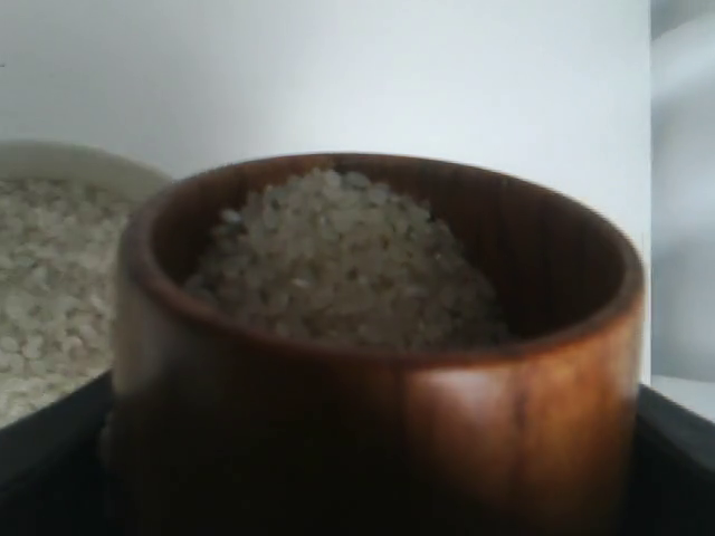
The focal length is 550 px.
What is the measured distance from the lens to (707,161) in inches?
20.05

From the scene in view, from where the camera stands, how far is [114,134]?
0.209m

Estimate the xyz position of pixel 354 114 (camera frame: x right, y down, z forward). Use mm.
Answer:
(-1, -70, 291)

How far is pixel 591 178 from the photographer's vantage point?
45.6 cm

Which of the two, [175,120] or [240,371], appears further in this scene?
[175,120]

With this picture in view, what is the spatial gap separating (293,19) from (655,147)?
1.409ft

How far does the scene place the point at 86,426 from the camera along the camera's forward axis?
7.9 cm

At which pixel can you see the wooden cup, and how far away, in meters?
(447,403), 0.056 meters

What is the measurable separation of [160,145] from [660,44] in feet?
1.795

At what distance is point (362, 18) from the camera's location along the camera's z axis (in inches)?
12.09

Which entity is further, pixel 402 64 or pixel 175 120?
pixel 402 64

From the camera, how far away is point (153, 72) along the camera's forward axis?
0.732ft

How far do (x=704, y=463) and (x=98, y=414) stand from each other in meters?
0.083

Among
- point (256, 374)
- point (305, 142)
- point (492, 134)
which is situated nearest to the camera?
point (256, 374)

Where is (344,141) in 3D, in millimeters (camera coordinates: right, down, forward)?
(-6, -54, 284)

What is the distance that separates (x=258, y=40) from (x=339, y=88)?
48mm

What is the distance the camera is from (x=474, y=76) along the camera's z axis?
36.8 cm

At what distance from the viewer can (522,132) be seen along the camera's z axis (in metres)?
0.396
